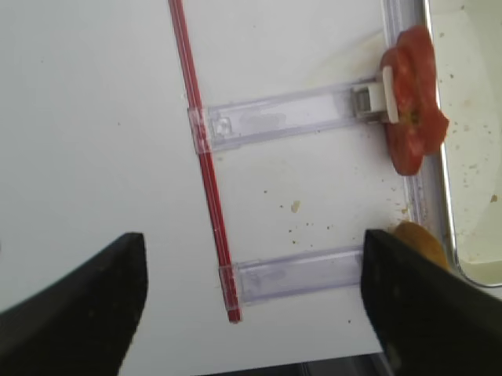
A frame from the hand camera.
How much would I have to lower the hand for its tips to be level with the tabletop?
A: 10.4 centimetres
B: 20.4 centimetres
B: 20.4 centimetres
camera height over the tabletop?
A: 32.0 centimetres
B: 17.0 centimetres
A: 32.0 centimetres
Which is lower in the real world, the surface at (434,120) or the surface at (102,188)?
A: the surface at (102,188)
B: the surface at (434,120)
A: the surface at (102,188)
